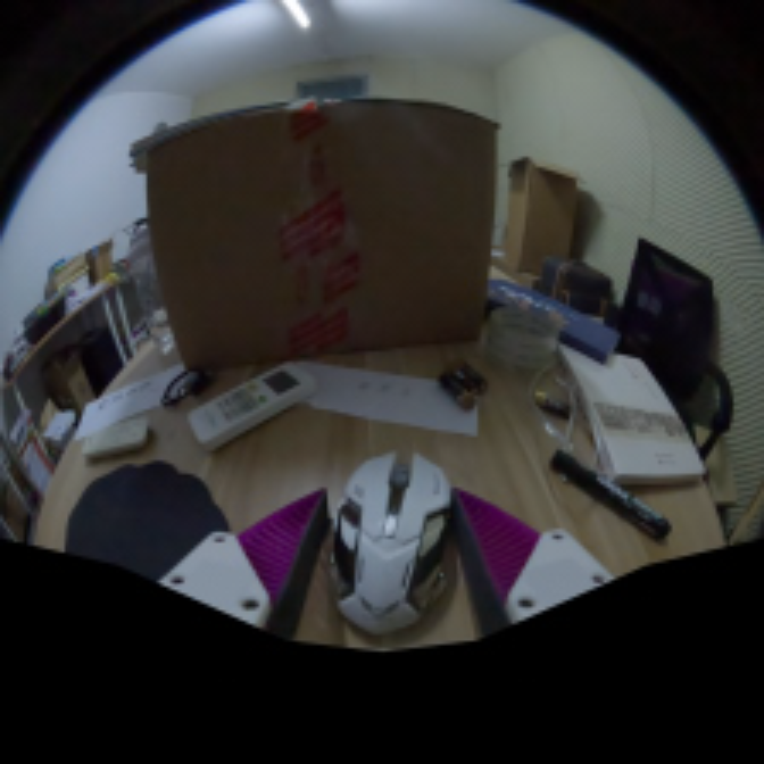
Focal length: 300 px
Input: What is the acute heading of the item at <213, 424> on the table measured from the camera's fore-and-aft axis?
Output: 46°
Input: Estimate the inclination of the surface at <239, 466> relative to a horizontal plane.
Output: 0°
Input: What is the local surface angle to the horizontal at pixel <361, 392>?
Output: 1°
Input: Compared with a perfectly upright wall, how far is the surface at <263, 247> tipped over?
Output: 0°
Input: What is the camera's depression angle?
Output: 36°
